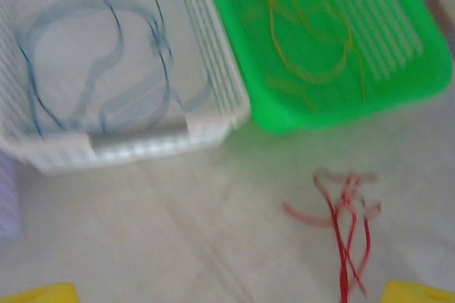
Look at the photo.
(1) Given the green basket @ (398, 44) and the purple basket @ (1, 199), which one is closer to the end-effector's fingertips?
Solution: purple basket
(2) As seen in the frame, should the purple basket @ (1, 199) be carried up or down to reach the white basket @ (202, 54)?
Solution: up
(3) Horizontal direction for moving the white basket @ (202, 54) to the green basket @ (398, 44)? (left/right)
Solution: right
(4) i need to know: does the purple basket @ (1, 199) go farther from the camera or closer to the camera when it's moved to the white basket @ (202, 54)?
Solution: farther
